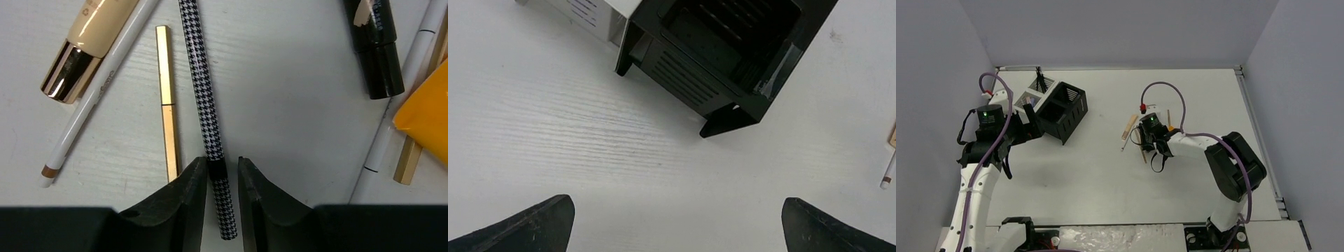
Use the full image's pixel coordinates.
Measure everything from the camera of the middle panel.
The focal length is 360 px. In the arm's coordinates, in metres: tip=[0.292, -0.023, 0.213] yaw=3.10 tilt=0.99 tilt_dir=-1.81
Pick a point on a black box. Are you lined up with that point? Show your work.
Black box: pixel (740, 20)
Spot straight below the gripper: (626, 194)
Gap right in the picture ≈ 0.084 m
Gap up in the picture ≈ 0.148 m
Picture right, in the arm's axes = (cos(yaw), sin(yaw)) = (cos(3.10), sin(3.10)) = (-0.999, 0.042)
Picture up, in the arm's axes = (-sin(yaw), cos(yaw)) = (-0.042, -0.999)
Move = gap right · picture right + gap up · picture up = 0.084 · (-0.999, 0.042) + 0.148 · (-0.042, -0.999) = (-0.090, -0.144) m
New position = tip + move = (0.292, -0.023) + (-0.090, -0.144) = (0.202, -0.167) m
Length of the move = √((-0.090)² + (-0.144)²) = 0.170 m
Lined up (within 0.02 m)? 0.170 ≥ 0.02, so no
